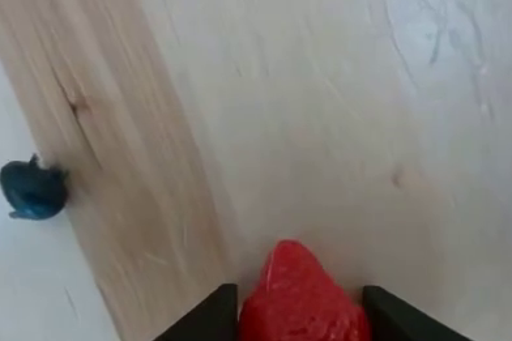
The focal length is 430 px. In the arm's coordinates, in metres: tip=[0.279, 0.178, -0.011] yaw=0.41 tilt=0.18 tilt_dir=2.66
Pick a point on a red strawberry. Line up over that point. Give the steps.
Red strawberry: at (302, 329)
Where the gripper would land: (301, 302)
Gap right in the picture ≈ 0.001 m
Gap up in the picture ≈ 0.003 m
Picture right, in the arm's axes = (cos(yaw), sin(yaw)) = (cos(0.41), sin(0.41)) = (0.917, 0.399)
Picture up, in the arm's axes = (-sin(yaw), cos(yaw)) = (-0.399, 0.917)
Move = gap right × picture right + gap up × picture up = 0.001 × (0.917, 0.399) + 0.003 × (-0.399, 0.917) = (0.000, 0.003) m
New position = tip + move = (0.279, 0.178) + (0.000, 0.003) = (0.279, 0.181) m
Length of the move = √(0.000² + 0.003²) = 0.003 m
Lined up to begin with (within 0.02 m)? 0.003 < 0.02, so yes
